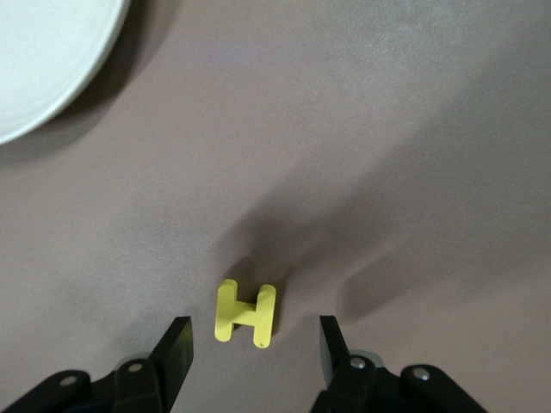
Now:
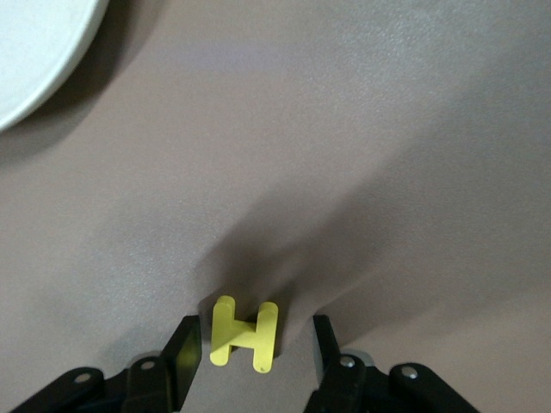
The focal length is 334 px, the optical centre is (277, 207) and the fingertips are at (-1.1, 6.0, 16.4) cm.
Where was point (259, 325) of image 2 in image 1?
[259, 305]
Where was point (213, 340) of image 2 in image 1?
[218, 318]
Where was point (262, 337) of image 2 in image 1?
[261, 316]
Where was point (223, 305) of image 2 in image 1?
[227, 288]
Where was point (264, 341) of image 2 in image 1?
[264, 319]
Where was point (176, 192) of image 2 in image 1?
[184, 185]
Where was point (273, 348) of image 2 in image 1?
[271, 325]
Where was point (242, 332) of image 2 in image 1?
[243, 311]
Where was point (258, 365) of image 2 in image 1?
[258, 341]
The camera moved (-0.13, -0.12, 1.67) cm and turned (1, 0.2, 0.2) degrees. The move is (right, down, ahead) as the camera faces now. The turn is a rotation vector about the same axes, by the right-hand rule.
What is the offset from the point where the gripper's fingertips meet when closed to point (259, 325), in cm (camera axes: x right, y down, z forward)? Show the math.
In image 1: (259, 305)
Lens distortion: small
Corrected for the turn = (259, 305) rotated by (-1, -0.2, -0.2) degrees = (258, 311)
Disparity in y = 311 − 325 = -14 px
Pixels from centre = 311 − 207 = 104 px
Depth = (focal length × move down − pixels from centre × move ahead) / disparity = (334 × (-0.12) − 104 × 1.67) / (-14) = (-40.08 − 173.68) / (-14) = -213.76 / (-14) = 15.3 cm
Right of the camera = (x − centre x) × depth / focal length = (259 − 277) × 15.3 / 334 = -0.8 cm
Down from the camera = (y − centre y) × depth / focal length = (325 − 207) × 15.3 / 334 = 5.4 cm
Offset = (right, down, depth) − fingertips = (-0.8, 5.4, 15.3) − (-1.1, 6.0, 16.4) = (0.3, -0.6, -1.1) cm
Between the fingers? yes
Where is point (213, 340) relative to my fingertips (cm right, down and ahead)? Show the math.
In image 1: (218, 318)
Lens distortion: small
Corrected for the turn = (218, 318) rotated by (-1, -0.2, -0.2) degrees = (217, 325)
Disparity in y = 325 − 340 = -15 px
Pixels from centre = 325 − 207 = 118 px
Depth = (focal length × move down − pixels from centre × move ahead) / disparity = (334 × (-0.12) − 118 × 1.67) / (-15) = (-40.08 − 197.06) / (-15) = -237.14 / (-15) = 15.8 cm
Right of the camera = (x − centre x) × depth / focal length = (213 − 277) × 15.8 / 334 = -3.0 cm
Down from the camera = (y − centre y) × depth / focal length = (340 − 207) × 15.8 / 334 = 6.3 cm
Offset = (right, down, depth) − fingertips = (-3.0, 6.3, 15.8) − (-1.1, 6.0, 16.4) = (-1.9, 0.3, -0.6) cm
Between the fingers? yes
